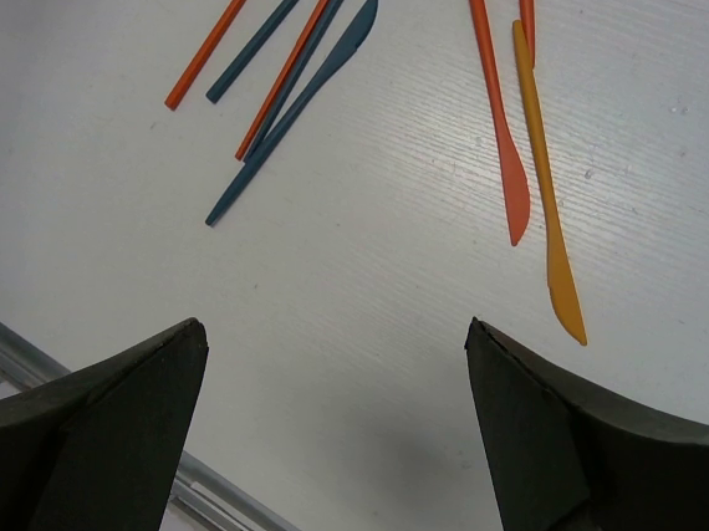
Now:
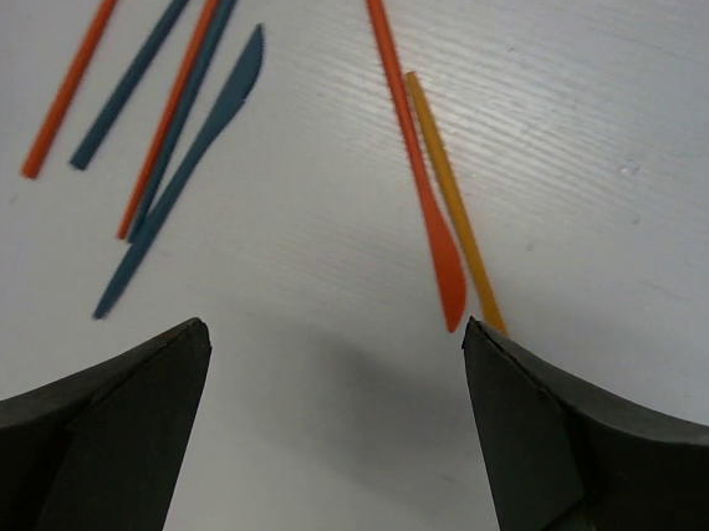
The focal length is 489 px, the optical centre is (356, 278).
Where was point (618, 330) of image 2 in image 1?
[664, 247]
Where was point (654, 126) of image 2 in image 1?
[702, 73]
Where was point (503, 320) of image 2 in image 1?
[561, 236]
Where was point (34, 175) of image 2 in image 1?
[174, 107]
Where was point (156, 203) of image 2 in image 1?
[272, 129]
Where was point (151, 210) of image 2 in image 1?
[267, 136]
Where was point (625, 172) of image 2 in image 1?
[674, 111]
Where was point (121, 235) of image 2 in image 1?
[238, 156]
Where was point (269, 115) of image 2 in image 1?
[375, 61]
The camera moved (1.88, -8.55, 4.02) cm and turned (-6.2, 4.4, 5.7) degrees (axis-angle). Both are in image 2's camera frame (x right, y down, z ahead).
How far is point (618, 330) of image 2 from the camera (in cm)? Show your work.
Match in image 1: (664, 247)
Lens distortion: small
Without the rotation = (664, 247) rotated by (6.2, -4.4, -5.7) degrees = (611, 168)
Shift in y = 168 - 330 = -162 px
Pixels from centre = 168 - 278 = -110 px
Depth = (focal length * move down - pixels from centre * move ahead) / shift = (489 * (-8.55) - (-110) * 4.02) / (-162) = (-4180.95 - (-442.2)) / (-162) = -3738.75 / (-162) = 23.1 cm
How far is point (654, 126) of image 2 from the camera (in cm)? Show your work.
Match in image 1: (702, 73)
Lens distortion: small
Without the rotation = (702, 73) rotated by (6.2, -4.4, -5.7) degrees = (641, -13)
Shift in y = -13 - 126 = -139 px
Pixels from centre = -13 - 278 = -291 px
Depth = (focal length * move down - pixels from centre * move ahead) / shift = (489 * (-8.55) - (-291) * 4.02) / (-139) = (-4180.95 - (-1169.82)) / (-139) = -3011.13 / (-139) = 21.7 cm
